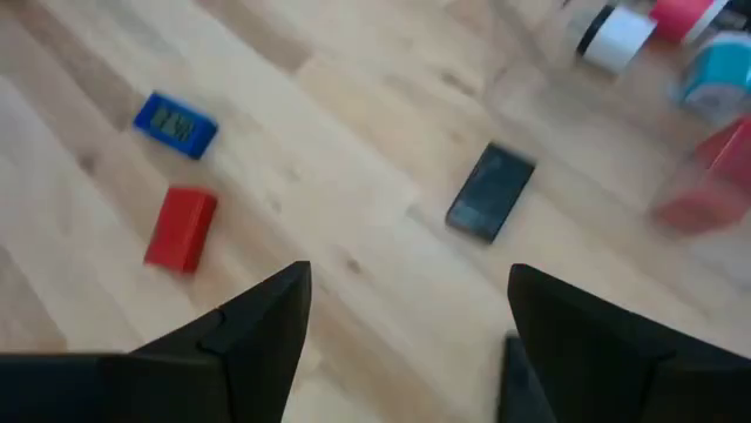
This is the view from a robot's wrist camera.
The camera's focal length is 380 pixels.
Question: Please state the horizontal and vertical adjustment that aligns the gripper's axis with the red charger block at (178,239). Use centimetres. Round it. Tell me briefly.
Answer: Shift 15 cm to the left and 6 cm down.

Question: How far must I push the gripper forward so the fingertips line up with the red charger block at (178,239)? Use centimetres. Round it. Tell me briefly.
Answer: Around 16 cm forward.

